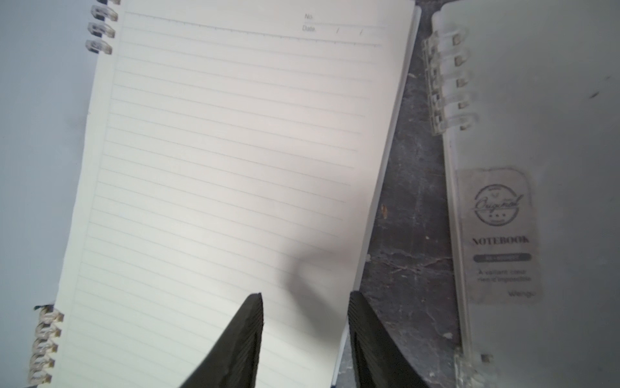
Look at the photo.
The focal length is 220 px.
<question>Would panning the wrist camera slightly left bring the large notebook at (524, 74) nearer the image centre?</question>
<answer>No.</answer>
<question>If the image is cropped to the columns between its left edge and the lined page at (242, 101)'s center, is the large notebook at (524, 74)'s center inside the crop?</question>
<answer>No.</answer>
